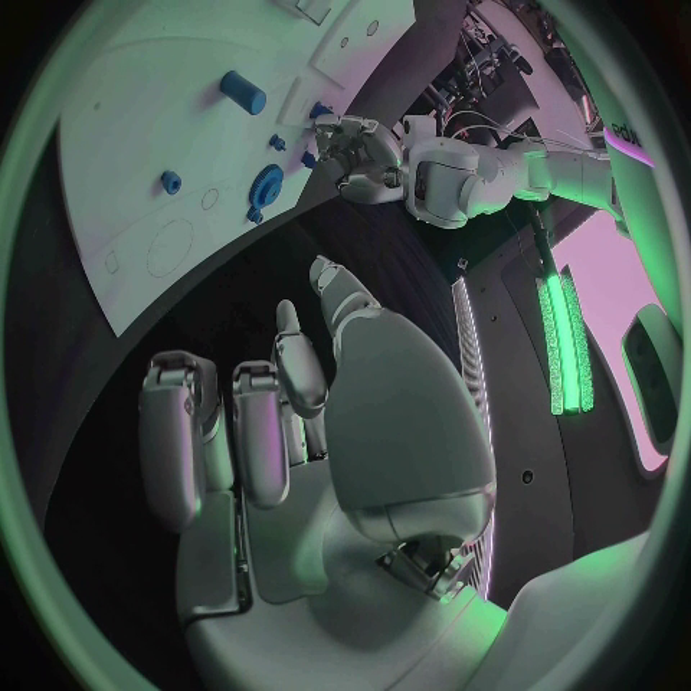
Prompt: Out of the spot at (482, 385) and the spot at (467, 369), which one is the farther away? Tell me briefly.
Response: Probably the spot at (467, 369).

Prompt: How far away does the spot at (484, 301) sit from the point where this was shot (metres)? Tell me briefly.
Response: The camera is 1.8 meters from the spot at (484, 301).

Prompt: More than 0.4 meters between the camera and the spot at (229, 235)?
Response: no

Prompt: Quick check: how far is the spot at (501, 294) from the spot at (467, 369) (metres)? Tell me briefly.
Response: Roughly 0.8 meters in a straight line.

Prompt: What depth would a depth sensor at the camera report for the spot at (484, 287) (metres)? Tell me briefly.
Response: Depth: 2.0 meters.

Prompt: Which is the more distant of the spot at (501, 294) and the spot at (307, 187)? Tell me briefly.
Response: the spot at (501, 294)

